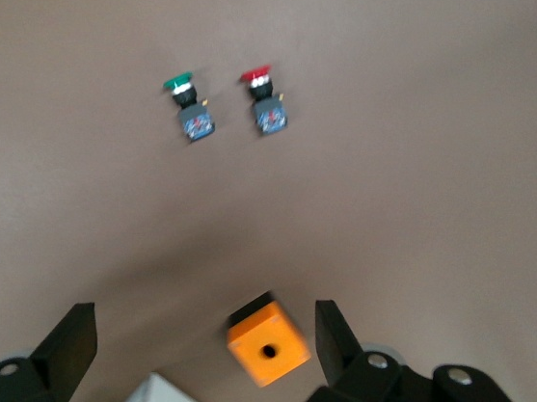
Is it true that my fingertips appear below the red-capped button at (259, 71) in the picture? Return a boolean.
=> True.
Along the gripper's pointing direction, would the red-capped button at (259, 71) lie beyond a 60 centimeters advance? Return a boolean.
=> False
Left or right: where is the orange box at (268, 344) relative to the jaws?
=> Right.
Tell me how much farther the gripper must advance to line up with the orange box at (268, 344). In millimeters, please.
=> 284 millimeters in the pointing direction.
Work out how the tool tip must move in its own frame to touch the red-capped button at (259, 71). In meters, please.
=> It's 0.048 meters right, 0.146 meters up and 0.299 meters forward.
